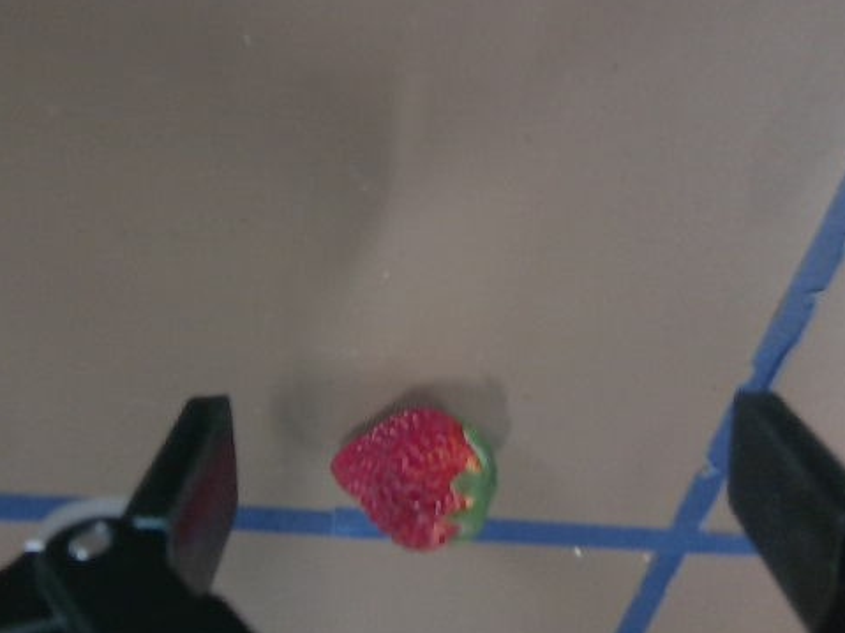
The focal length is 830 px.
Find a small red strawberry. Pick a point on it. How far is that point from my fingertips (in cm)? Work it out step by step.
Where the fingertips would meet: pixel (479, 416), depth ≈ 15.9 cm
Small red strawberry: pixel (418, 473), depth ≈ 20.4 cm
Forward = object depth - fingertip depth = 20.4 - 15.9 = 4.5 cm
Right of the fingertips ≈ -1.2 cm
Down from the fingertips ≈ 2.5 cm
Total distance = √(forward² + right² + down²) = √(4.5² + (-1.2)² + 2.5²) = 5.3 cm
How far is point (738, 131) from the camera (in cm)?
18.6
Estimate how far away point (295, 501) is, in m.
0.234
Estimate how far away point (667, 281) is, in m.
0.206
